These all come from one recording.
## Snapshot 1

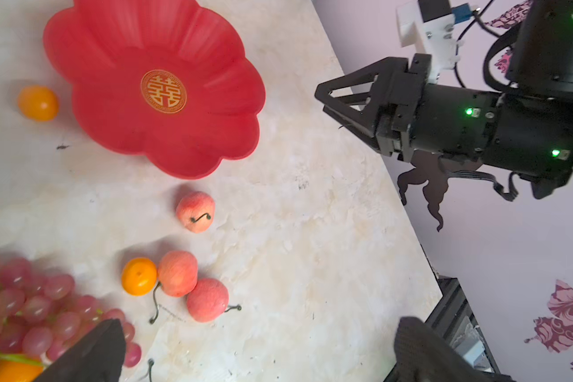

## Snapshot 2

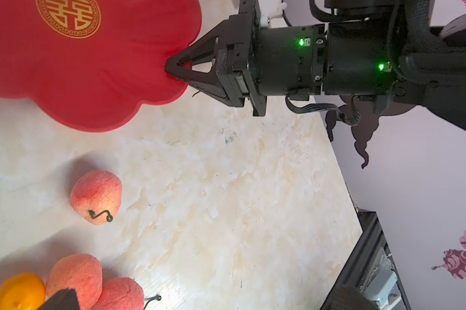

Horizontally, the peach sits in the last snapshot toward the left.
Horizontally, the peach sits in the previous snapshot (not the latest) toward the left.
